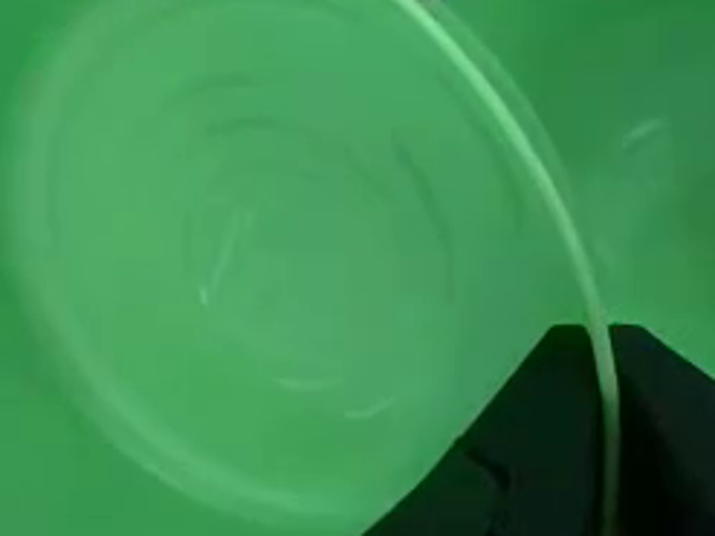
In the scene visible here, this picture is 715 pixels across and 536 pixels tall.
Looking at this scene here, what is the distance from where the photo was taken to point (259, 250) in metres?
0.146

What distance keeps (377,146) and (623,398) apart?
2.21 inches

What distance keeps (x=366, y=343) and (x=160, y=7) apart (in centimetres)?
5.5

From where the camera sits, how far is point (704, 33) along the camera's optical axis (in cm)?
19.3

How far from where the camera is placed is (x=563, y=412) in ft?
0.263

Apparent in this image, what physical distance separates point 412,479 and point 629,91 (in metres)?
0.113

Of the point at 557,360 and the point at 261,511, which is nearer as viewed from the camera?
the point at 557,360

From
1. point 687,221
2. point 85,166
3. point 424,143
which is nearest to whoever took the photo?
point 424,143

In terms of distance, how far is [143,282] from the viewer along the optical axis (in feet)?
0.504

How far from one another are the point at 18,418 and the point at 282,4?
76 mm

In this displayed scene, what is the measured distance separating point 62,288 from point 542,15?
11.5 centimetres

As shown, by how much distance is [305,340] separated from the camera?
0.146 meters

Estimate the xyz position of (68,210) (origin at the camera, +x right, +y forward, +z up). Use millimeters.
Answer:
(-43, 153, 9)

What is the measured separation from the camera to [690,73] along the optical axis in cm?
20.0

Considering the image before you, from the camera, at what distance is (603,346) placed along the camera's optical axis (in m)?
0.090

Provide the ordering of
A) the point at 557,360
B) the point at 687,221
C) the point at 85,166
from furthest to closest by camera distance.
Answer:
the point at 687,221
the point at 85,166
the point at 557,360

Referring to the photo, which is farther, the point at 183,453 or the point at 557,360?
the point at 183,453

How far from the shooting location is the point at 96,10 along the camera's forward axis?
0.449 ft

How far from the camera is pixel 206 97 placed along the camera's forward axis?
139 millimetres

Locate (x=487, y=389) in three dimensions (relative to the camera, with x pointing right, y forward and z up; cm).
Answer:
(1.8, 13.1, -1.7)

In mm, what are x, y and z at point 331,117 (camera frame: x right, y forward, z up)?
(-3, 131, 21)
